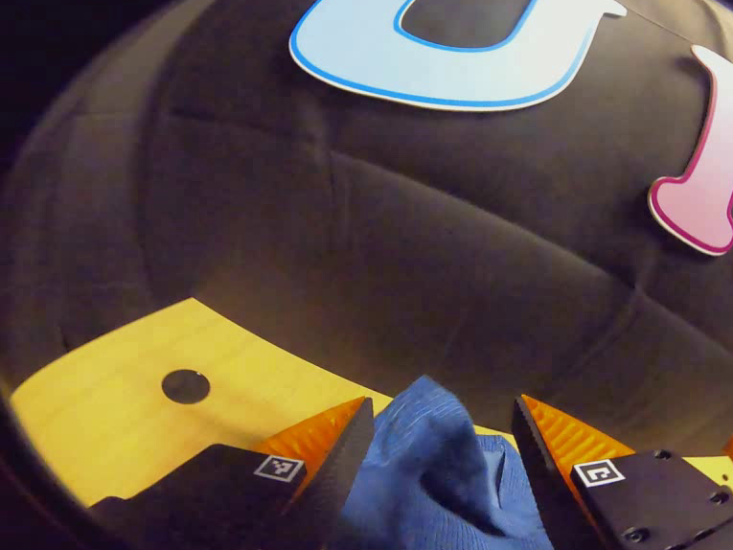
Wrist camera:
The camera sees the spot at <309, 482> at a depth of 6.8 centimetres.
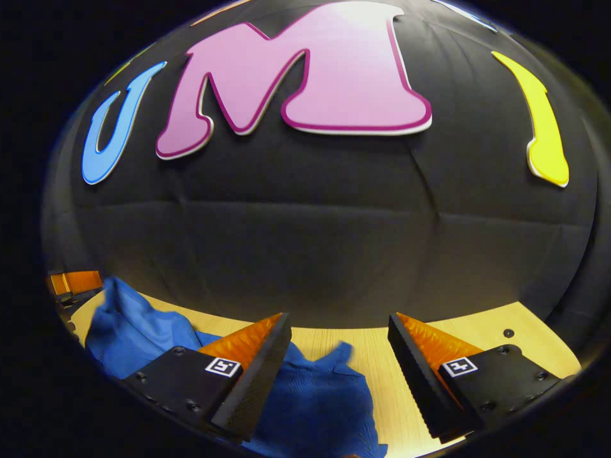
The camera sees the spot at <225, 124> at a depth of 19.3 centimetres.
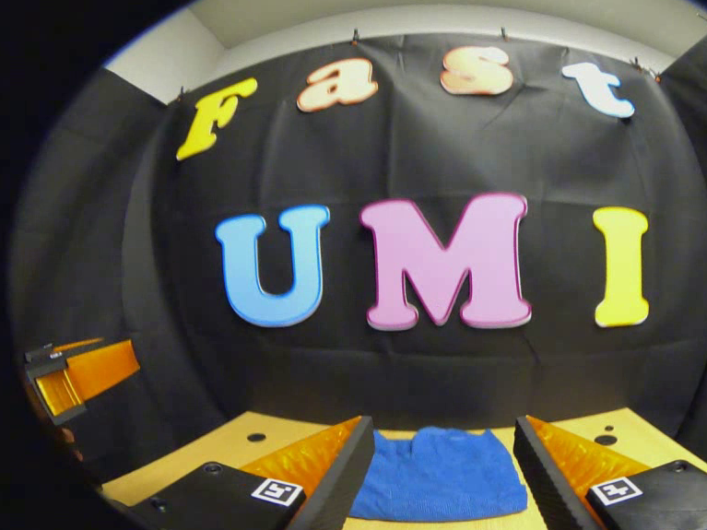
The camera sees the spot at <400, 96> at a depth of 64.8 centimetres.
